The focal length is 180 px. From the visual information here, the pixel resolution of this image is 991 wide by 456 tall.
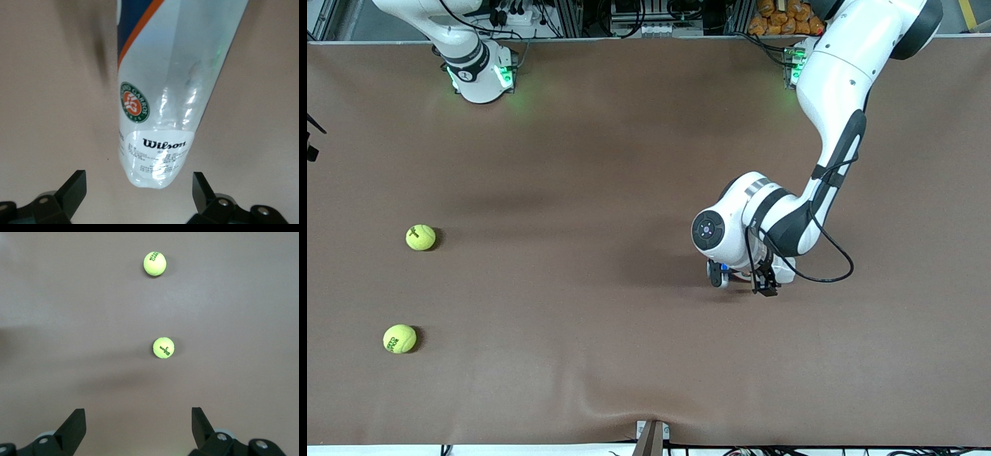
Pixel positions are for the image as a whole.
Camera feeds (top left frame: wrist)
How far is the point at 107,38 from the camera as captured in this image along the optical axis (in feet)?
0.52

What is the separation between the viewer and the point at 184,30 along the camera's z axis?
3.31 inches

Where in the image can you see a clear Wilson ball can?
(161, 94)

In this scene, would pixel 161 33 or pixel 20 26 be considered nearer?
pixel 161 33

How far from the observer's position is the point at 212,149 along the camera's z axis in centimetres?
26.3

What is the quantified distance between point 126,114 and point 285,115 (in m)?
0.20

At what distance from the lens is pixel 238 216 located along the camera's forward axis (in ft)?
0.32

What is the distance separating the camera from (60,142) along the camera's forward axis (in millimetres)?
257

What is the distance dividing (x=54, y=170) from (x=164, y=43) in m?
0.31

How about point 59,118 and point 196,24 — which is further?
point 59,118

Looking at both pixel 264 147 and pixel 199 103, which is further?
pixel 264 147

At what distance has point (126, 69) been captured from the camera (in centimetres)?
11.0

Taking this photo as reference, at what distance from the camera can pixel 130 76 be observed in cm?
11.1

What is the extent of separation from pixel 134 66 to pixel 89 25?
79 mm

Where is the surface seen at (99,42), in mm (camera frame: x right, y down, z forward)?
(-46, -64, 161)

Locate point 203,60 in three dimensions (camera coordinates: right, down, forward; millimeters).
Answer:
(28, -28, 96)

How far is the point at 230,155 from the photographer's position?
0.897ft

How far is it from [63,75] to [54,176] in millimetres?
225
